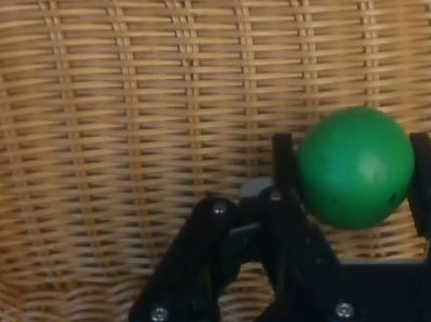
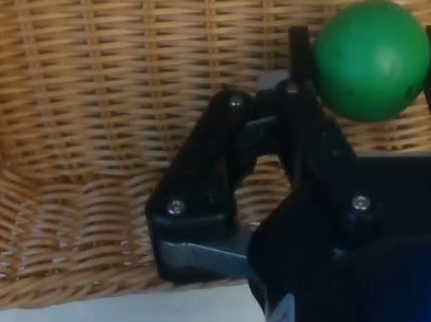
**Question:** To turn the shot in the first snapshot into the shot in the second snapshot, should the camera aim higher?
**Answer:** no

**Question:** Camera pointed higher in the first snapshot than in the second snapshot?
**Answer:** yes

